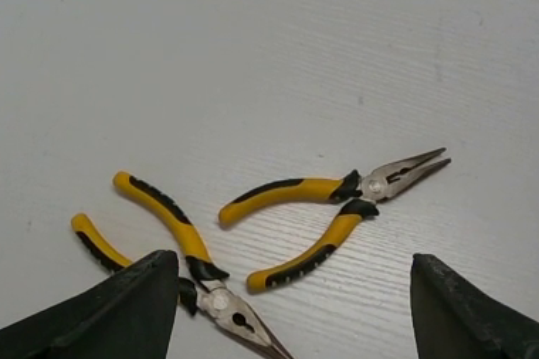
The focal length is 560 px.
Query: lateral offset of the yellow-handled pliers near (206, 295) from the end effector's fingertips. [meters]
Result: Left by 0.059 m.
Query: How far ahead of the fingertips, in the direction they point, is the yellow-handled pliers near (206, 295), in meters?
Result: 0.090 m.
